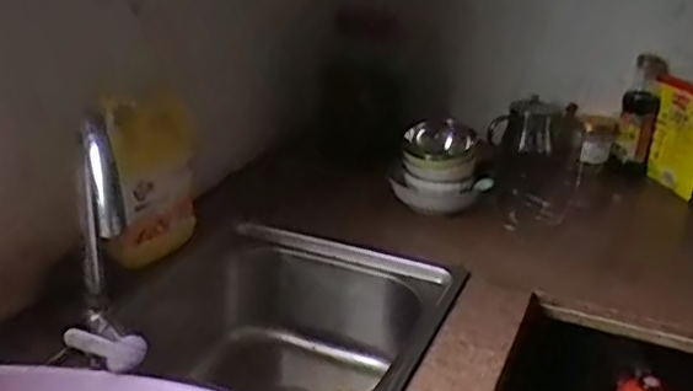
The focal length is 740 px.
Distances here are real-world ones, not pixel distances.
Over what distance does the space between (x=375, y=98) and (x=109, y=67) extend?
1.298ft

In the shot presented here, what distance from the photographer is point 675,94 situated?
1183 mm

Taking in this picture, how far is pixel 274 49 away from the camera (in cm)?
119.6

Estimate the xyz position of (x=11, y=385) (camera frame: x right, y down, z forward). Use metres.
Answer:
(-0.328, 0.186, 0.727)

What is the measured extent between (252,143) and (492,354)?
585 millimetres

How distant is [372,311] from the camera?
3.539 feet

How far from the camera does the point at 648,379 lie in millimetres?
1072

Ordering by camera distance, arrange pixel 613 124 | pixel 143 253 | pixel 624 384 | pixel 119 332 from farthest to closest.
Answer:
pixel 613 124, pixel 624 384, pixel 143 253, pixel 119 332

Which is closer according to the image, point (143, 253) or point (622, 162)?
point (143, 253)

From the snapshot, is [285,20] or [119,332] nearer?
[119,332]

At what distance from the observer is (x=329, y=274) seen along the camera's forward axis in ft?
3.585

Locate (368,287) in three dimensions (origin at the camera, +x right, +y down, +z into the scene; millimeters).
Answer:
(31, 132, 1070)

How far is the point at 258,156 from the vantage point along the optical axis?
1277mm

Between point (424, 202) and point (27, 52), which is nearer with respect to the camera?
point (27, 52)

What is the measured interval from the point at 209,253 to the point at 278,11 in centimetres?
39.7

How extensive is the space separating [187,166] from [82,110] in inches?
6.01

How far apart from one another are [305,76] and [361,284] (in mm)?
364

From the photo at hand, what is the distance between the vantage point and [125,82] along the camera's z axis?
0.956 metres

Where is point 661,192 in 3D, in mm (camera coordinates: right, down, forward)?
(550, -5, 1294)

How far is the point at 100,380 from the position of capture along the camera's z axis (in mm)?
779

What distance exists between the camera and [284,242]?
1.095 m

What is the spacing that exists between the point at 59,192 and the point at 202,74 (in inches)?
15.37

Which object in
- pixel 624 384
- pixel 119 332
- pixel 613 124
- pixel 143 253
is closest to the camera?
pixel 119 332
